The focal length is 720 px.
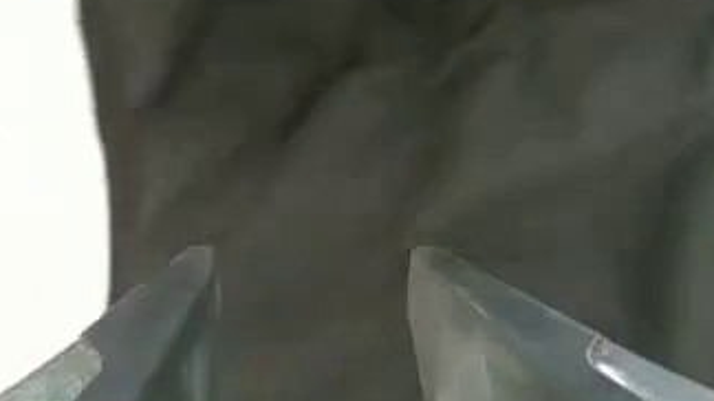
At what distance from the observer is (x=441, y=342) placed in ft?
0.311

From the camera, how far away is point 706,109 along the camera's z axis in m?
0.253

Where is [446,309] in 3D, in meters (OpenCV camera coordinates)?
(0.011, 0.013, 0.092)

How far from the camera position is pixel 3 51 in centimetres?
28.7

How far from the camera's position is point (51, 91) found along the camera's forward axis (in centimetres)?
27.7

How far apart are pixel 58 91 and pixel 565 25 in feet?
0.643

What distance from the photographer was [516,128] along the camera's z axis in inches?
9.60

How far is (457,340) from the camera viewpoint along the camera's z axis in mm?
90

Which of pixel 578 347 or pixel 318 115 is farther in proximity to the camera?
pixel 318 115

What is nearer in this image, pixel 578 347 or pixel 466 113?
pixel 578 347

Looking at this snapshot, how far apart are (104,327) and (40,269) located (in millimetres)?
188

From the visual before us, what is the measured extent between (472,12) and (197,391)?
20.2cm

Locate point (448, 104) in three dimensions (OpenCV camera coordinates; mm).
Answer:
(30, -33, 248)

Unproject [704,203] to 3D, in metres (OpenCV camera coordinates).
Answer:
(0.107, 0.000, 0.242)

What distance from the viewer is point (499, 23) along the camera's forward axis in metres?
0.261

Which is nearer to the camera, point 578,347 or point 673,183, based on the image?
point 578,347

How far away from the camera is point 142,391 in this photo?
0.205 feet

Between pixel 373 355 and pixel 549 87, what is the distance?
0.110 m

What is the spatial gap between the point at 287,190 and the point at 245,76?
4.3cm

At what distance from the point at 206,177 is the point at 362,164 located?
0.051 meters

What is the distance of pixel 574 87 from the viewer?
0.826 ft
